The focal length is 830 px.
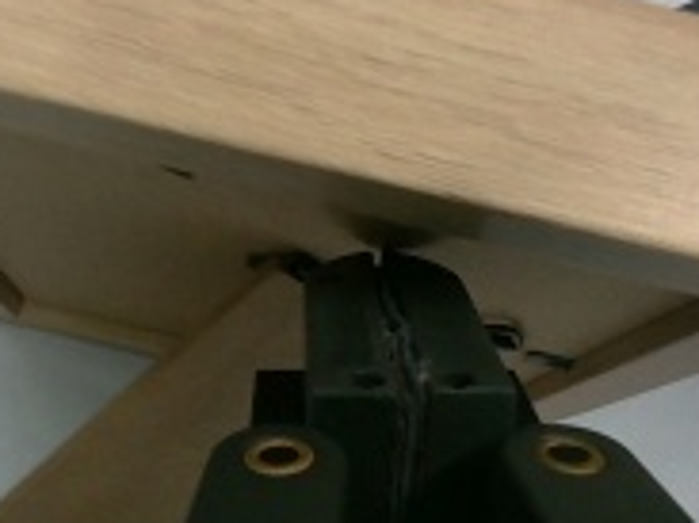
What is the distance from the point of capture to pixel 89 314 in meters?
0.179

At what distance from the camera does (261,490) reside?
0.062 m

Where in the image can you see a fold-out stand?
(120, 444)

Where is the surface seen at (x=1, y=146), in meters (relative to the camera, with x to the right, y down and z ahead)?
(-0.042, -0.014, 0.098)

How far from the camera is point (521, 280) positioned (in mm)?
115

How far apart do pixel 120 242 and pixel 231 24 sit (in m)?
0.051

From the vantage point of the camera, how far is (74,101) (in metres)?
0.079

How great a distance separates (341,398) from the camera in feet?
0.236

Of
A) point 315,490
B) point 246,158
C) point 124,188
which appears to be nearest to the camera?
point 315,490

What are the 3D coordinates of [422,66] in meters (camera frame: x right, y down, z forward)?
(0.007, -0.020, 0.088)

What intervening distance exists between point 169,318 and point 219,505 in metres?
0.112

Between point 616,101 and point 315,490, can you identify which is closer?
point 315,490

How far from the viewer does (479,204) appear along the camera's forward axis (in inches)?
3.36

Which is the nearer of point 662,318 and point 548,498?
point 548,498

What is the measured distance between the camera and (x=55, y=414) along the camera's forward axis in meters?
0.174

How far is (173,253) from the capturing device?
0.122 m
